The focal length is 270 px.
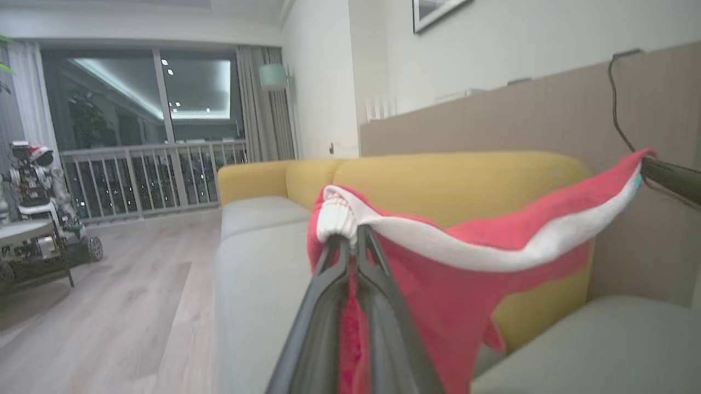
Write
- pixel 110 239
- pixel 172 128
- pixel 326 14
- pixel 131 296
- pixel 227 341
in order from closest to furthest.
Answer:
pixel 227 341 → pixel 131 296 → pixel 326 14 → pixel 110 239 → pixel 172 128

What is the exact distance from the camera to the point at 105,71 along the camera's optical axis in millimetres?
2825

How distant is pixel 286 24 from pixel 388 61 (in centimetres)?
196.1

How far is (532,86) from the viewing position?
79.8 centimetres

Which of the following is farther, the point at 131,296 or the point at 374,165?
the point at 131,296

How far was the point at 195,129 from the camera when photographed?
316.5cm

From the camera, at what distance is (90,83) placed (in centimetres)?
278.0

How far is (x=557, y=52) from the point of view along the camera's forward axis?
3.121ft

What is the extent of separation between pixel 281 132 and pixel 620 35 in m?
3.087

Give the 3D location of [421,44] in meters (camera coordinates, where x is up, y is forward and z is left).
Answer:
(0.858, 1.583, -0.436)

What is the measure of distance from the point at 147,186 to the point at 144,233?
0.603 m

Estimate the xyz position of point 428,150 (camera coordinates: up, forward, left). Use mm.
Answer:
(175, 1244, -370)

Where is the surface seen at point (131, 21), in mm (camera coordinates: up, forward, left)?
(1738, 2658, 2246)

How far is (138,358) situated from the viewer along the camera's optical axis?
0.970m

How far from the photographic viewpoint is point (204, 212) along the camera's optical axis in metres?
3.058

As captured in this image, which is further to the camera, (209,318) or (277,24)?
(277,24)

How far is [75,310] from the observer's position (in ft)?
4.330

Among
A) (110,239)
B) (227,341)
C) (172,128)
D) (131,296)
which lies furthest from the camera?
(172,128)

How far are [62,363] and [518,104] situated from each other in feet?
6.208

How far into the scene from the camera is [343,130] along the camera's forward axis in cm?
204.5

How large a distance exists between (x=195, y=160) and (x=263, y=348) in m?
3.179

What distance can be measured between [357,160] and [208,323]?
1.021 meters

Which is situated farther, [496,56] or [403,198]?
[496,56]
